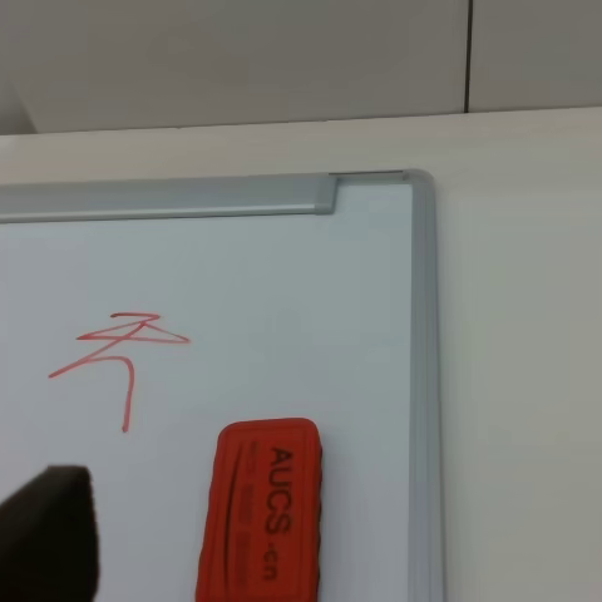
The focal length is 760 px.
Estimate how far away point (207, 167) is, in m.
0.644
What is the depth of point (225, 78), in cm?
65.6
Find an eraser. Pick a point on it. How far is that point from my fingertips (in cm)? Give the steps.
Where the fingertips would meet: pixel (347, 492), depth ≈ 12.0 cm
Eraser: pixel (260, 514), depth ≈ 39.1 cm
Ahead = object depth − fingertip depth = 39.1 − 12.0 = 27.1 cm
Right of the fingertips ≈ -3.9 cm
Down from the fingertips ≈ 7.9 cm
Straight-line distance = √(ahead² + right² + down²) = √(27.1² + (-3.9)² + 7.9²) = 28.5 cm
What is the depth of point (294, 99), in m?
0.668
